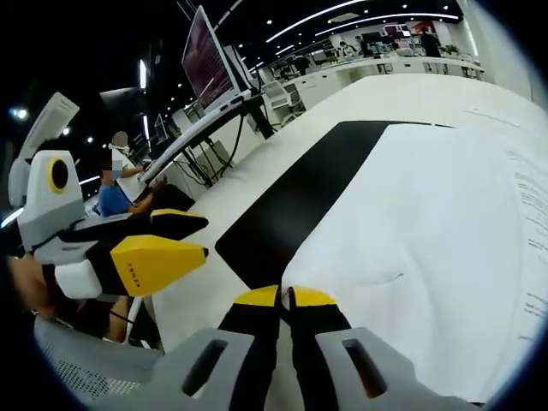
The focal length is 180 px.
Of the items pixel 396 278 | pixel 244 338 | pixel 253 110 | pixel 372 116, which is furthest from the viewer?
pixel 253 110

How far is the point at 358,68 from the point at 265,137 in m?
2.93

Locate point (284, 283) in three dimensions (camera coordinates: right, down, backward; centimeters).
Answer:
(0.2, 5.6, -12.8)

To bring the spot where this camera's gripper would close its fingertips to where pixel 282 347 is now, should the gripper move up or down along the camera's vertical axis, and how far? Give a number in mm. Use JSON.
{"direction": "down", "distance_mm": 31}

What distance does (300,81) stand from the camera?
220.9 centimetres

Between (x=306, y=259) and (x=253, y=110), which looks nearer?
(x=306, y=259)

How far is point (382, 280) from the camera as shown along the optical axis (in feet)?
0.31

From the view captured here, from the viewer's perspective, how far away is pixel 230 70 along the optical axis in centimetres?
25.0

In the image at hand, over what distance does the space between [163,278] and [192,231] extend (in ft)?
0.20

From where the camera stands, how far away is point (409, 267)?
0.09 meters

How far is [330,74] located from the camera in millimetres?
1826

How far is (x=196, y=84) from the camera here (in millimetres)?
420

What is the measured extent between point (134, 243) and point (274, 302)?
79mm

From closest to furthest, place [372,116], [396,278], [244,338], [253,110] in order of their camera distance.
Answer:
[244,338]
[396,278]
[372,116]
[253,110]

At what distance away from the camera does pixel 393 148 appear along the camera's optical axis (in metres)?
0.18

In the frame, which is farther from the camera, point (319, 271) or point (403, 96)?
point (403, 96)

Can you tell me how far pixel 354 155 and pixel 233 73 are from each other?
26.2cm

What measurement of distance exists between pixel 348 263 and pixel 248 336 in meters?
0.09

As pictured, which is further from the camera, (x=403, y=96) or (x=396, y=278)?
(x=403, y=96)

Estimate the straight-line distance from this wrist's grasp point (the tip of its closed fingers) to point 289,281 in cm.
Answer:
0.9

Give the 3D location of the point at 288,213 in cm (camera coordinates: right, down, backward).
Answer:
(0.7, 0.4, -19.3)

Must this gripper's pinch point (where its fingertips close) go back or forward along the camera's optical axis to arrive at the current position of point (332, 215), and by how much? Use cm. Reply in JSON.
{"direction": "forward", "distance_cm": 3.4}

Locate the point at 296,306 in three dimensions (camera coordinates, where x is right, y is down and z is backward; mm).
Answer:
(8, 50, -83)

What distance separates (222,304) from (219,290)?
0.055 feet

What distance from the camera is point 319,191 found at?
0.20 meters

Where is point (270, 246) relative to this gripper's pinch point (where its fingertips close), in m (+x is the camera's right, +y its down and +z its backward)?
(-0.015, -0.027, -0.045)

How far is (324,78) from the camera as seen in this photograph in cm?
191.3
